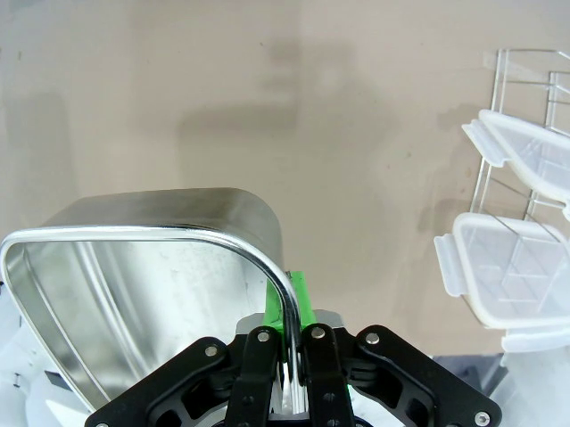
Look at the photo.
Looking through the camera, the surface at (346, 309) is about 413 mm away.
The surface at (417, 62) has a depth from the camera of 295 mm.
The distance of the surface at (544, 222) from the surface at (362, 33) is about 345 mm.
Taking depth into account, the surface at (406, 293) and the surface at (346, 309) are 83 mm apart.
